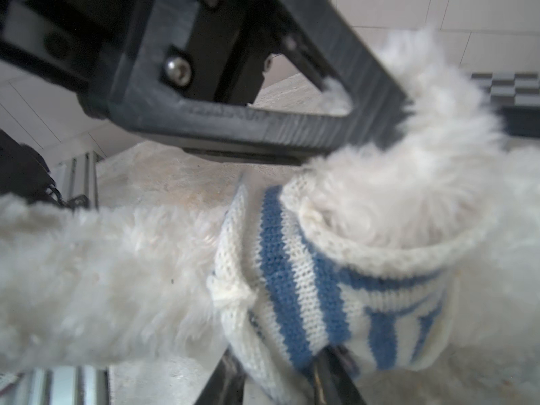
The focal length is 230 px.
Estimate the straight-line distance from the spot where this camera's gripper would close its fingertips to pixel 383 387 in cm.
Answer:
13.5

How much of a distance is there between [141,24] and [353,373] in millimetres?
118

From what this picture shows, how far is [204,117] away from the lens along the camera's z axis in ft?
0.217

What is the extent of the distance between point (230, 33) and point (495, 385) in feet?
0.844

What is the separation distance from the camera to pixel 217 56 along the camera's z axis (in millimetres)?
75

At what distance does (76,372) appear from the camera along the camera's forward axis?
8.55 inches

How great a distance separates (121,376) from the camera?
207mm

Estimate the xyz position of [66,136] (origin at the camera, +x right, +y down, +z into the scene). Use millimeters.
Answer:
(-476, -143, 555)

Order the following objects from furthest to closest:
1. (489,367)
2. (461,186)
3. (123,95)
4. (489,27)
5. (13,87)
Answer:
(13,87), (489,27), (489,367), (123,95), (461,186)

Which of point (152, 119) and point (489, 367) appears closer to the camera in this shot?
point (152, 119)

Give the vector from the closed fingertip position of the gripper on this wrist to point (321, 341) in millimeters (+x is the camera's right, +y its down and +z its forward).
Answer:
(15, -17, -25)

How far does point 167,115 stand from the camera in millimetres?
66

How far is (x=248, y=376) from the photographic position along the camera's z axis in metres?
0.078

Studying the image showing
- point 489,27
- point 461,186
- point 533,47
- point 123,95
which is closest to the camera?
point 461,186

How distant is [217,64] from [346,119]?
0.045 metres

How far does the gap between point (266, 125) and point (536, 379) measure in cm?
25.0

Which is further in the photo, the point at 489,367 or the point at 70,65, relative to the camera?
the point at 489,367

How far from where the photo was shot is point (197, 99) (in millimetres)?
76

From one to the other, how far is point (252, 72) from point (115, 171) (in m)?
0.517

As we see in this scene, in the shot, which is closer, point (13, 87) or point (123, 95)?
point (123, 95)

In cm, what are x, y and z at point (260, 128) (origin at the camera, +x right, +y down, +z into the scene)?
(-0.3, -1.9, 6.5)

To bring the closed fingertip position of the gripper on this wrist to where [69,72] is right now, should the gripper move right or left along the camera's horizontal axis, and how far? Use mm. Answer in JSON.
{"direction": "left", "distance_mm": 59}

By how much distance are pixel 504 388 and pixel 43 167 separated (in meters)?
0.539

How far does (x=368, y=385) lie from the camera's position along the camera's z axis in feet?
0.543

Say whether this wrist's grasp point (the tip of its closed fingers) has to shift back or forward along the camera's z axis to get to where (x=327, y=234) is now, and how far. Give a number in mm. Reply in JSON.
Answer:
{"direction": "back", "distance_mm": 38}

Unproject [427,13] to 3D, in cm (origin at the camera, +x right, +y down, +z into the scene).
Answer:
(33.6, -37.5, 50.5)

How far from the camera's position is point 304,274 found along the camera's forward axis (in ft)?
0.217
